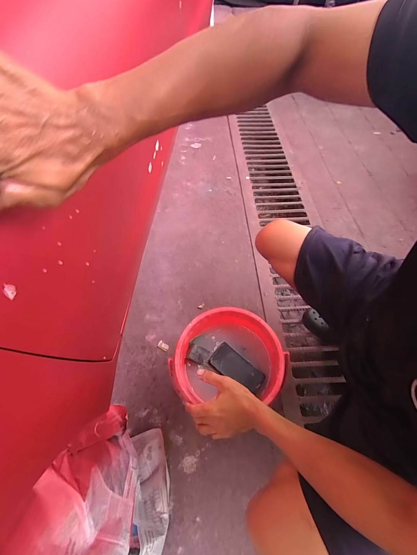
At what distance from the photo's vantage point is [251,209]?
1.117m

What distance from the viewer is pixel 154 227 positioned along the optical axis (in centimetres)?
108.1

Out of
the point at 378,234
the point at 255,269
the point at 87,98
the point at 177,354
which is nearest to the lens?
the point at 87,98

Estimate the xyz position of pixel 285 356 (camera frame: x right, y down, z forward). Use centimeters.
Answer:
(17.7, 18.2, 55.9)

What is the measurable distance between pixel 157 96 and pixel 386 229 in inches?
46.47

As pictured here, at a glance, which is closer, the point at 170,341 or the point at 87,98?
the point at 87,98

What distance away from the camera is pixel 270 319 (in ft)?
2.749

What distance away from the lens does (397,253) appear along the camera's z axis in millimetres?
989

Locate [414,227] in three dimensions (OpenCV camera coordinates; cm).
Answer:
(89.7, -21.7, 106.4)

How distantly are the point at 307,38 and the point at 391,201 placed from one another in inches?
49.25

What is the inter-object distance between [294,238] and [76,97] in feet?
1.663

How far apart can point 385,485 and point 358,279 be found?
0.363m

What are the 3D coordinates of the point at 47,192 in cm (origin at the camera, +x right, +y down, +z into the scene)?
(-13.6, -7.2, 20.7)

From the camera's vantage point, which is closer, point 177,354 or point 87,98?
point 87,98

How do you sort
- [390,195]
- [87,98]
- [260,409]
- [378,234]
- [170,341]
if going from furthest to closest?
[390,195], [378,234], [170,341], [260,409], [87,98]

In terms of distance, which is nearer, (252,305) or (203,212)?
(252,305)

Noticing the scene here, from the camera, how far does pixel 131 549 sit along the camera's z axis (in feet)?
1.522

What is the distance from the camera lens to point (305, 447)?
0.373 metres

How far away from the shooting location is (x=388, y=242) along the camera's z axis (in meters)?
1.024

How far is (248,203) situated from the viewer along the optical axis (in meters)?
1.140

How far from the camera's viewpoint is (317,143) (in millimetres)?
1366

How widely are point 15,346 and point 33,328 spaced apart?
28 mm

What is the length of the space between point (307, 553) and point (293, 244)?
52.7cm
